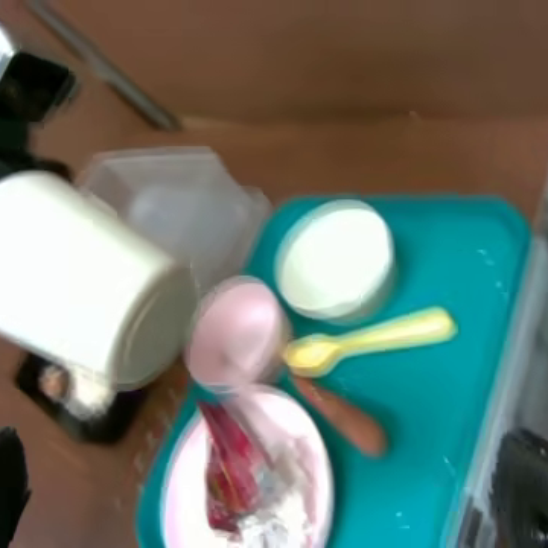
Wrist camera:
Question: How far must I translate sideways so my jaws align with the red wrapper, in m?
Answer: left 0.020

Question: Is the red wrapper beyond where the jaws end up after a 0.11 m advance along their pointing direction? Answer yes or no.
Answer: Yes

